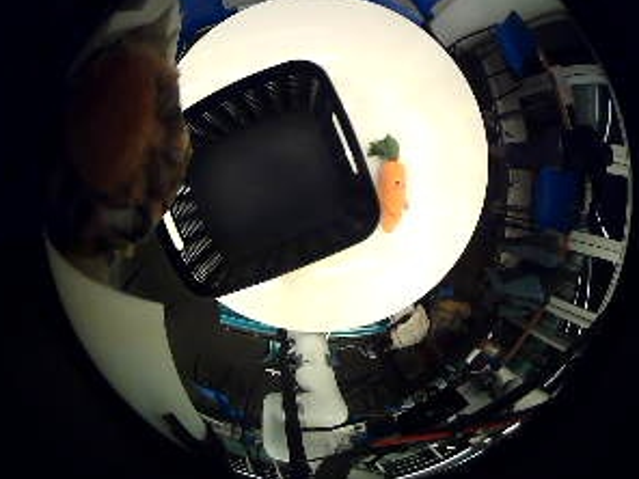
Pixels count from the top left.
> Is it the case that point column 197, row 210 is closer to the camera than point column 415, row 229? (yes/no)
Yes
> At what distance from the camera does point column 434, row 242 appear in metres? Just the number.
0.409
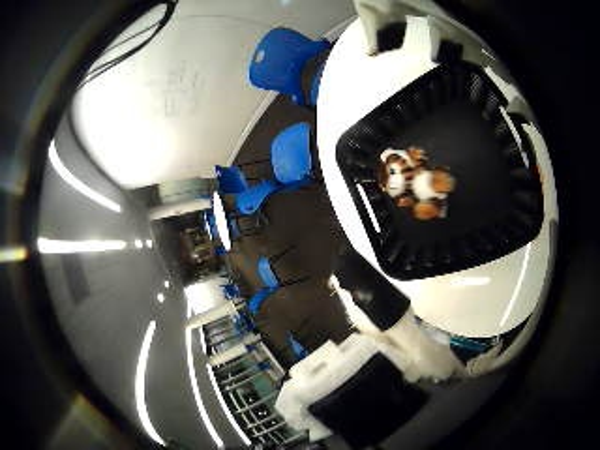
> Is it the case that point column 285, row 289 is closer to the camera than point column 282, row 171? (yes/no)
No
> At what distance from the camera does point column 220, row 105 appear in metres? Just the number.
1.489
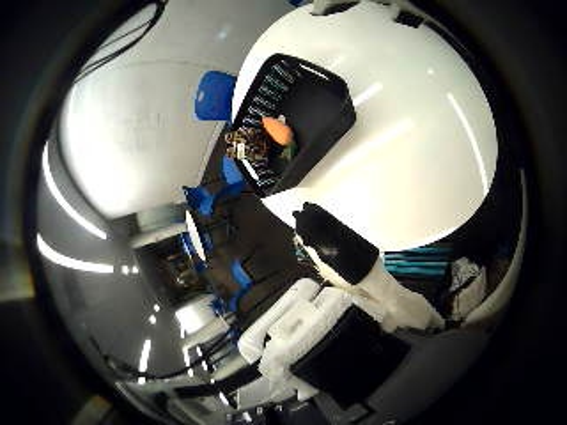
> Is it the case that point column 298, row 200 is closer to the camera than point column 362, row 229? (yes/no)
No
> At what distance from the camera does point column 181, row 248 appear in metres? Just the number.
6.309
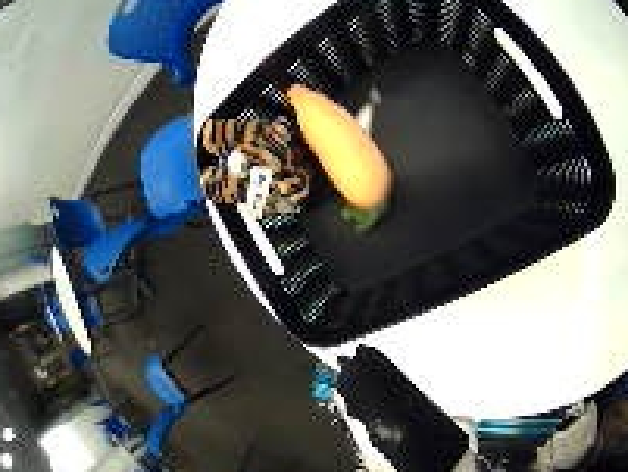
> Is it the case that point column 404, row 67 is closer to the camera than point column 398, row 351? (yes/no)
Yes
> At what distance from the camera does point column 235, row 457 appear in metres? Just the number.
1.880
